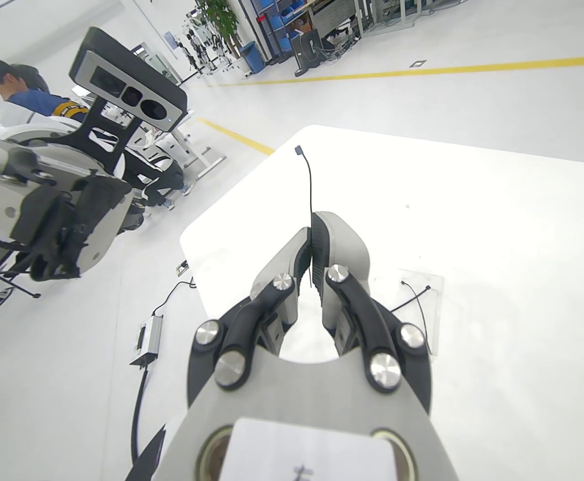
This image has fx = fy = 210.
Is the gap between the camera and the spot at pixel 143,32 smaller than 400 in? Yep.
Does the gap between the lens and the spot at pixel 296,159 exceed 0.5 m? Yep.
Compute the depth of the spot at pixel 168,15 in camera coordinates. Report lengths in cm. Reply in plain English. Measured from the camera, the spot at pixel 168,15 is 483 cm away.
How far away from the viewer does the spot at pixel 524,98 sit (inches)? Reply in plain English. From the lens, the spot at pixel 524,98 is about 50 in away.
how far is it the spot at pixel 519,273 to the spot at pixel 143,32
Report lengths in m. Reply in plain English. From the spot at pixel 519,273 to the spot at pixel 143,32 it is 7.78 m.
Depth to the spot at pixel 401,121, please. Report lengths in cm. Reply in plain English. The z-distance from the camera to the spot at pixel 401,121 is 165 cm.
